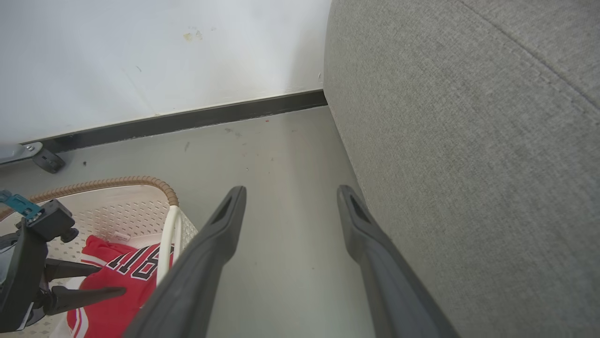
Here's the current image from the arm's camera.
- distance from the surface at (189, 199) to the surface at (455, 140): 47.7 cm
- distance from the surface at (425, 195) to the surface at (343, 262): 24.9 cm
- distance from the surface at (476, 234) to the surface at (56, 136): 85.1 cm
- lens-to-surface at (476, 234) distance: 13.5 cm
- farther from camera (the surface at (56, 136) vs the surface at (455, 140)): the surface at (56, 136)
